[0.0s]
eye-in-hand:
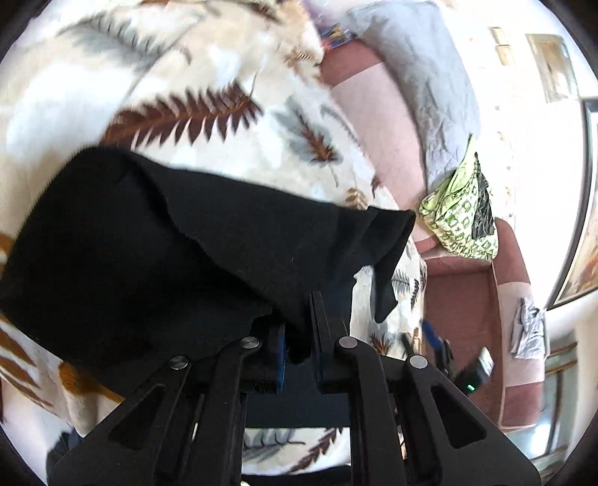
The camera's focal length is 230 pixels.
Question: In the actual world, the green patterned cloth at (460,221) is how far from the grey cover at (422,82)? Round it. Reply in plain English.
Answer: It's about 44 cm.

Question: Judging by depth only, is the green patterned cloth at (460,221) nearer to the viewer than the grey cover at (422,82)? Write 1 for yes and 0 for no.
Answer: 0

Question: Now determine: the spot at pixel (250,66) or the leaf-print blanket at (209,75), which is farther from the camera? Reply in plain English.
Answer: The farther one is the spot at pixel (250,66).

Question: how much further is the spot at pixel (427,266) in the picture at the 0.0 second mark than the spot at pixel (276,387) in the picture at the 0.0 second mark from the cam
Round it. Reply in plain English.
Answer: Estimated 82 cm.

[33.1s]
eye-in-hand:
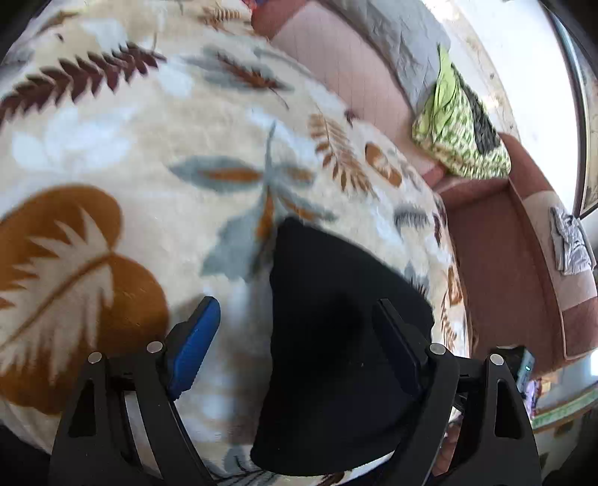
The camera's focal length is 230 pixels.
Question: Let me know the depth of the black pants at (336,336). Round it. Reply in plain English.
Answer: Estimated at 13 cm.

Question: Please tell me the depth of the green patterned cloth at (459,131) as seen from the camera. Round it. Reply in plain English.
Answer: I'd estimate 47 cm.

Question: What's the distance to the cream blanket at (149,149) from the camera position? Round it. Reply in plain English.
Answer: Roughly 12 cm.

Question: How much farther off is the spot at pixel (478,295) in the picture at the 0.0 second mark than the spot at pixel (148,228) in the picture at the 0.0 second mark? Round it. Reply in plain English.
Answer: 63 cm behind.

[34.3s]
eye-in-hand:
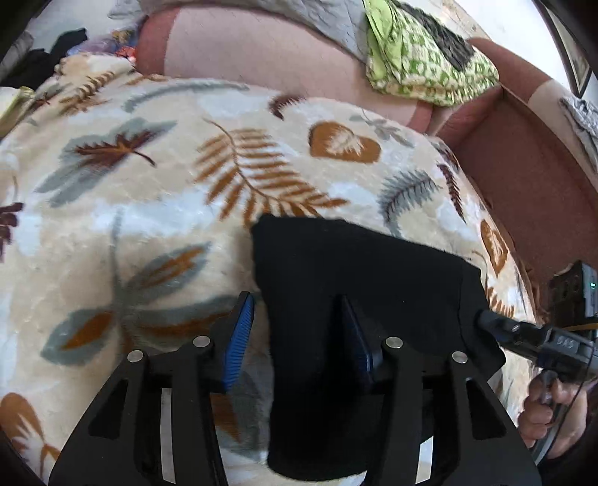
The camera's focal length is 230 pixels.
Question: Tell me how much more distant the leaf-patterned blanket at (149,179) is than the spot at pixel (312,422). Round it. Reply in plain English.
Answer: Looks like 7 cm.

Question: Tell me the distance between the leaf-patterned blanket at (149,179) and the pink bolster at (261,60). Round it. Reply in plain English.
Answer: Straight line: 38 cm.

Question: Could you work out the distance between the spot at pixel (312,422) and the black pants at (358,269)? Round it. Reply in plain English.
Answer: ~10 cm

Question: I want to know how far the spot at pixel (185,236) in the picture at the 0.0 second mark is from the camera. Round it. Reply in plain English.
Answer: The spot at pixel (185,236) in the picture at the 0.0 second mark sits about 13 cm away.

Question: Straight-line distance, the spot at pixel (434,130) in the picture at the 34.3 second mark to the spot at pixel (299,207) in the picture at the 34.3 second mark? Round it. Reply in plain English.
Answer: It's about 64 cm.

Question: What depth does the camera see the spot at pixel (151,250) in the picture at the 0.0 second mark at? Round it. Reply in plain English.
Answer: It's about 11 cm away.

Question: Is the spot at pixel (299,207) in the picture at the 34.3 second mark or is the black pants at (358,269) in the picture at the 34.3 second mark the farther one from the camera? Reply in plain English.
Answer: The spot at pixel (299,207) in the picture at the 34.3 second mark lies farther out.

